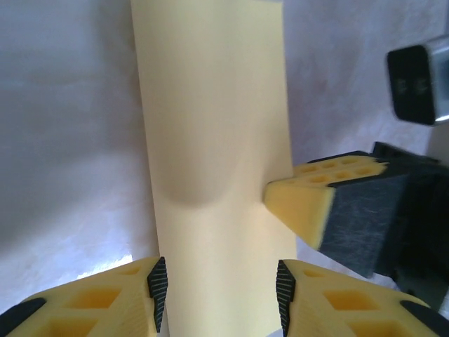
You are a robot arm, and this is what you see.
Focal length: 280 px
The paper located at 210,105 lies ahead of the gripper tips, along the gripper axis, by 6.7 cm.
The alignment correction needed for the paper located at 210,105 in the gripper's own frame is 0.6 cm to the left and 4.1 cm up.
